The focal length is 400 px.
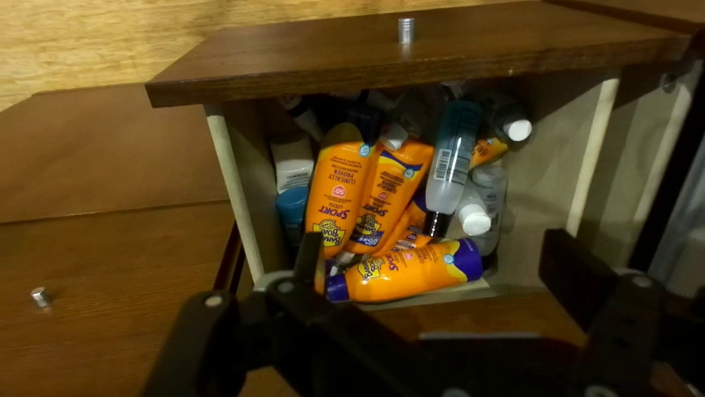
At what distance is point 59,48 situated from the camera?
3.624ft

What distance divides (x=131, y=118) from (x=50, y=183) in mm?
289

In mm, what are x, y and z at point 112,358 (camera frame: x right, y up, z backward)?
(-211, -137, -351)

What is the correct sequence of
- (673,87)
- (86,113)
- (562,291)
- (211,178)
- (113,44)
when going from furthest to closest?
(113,44) → (86,113) → (211,178) → (673,87) → (562,291)

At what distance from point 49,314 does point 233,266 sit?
0.586ft

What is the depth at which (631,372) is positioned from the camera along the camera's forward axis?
0.245 ft

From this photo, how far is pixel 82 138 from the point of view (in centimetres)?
80.8

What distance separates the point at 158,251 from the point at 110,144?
0.416 metres

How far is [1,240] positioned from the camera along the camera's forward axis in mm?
519

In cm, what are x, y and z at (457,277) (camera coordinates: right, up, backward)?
(9.3, -6.9, -36.6)

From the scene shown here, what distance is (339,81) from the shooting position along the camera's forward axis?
0.764 ft

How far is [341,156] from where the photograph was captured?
13.29 inches

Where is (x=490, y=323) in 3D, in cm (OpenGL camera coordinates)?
(11.7, -10.6, -35.0)

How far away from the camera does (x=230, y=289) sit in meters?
0.428

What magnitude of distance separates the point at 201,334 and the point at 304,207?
0.286 m

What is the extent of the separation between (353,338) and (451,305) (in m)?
0.305

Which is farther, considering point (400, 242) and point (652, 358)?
point (400, 242)

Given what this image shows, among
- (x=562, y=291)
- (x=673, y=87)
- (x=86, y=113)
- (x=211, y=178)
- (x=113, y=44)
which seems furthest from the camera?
(x=113, y=44)

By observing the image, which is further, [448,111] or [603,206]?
[603,206]

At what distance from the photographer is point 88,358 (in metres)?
0.353

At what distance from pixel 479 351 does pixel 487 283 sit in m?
0.323

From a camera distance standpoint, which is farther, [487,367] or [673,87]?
[673,87]

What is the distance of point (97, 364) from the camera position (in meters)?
0.347
